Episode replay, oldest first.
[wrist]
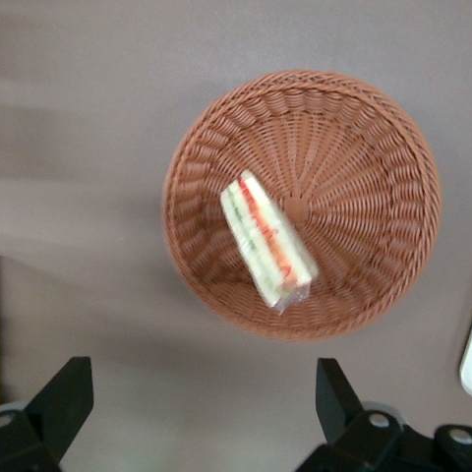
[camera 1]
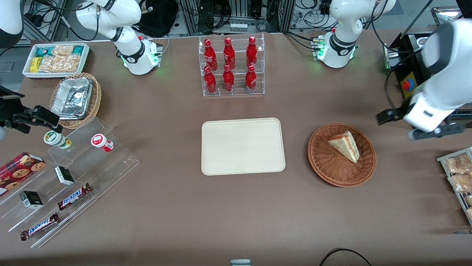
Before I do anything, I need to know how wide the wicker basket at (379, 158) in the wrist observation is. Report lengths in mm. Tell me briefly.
My estimate is 289 mm.

